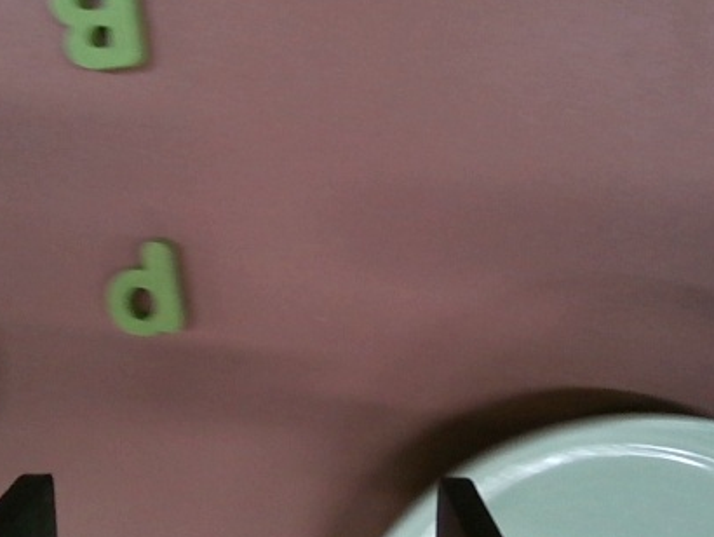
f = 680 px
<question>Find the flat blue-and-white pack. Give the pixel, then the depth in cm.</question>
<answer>No flat blue-and-white pack in this image.</answer>
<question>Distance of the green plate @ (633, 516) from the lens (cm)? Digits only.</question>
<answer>25.4</answer>
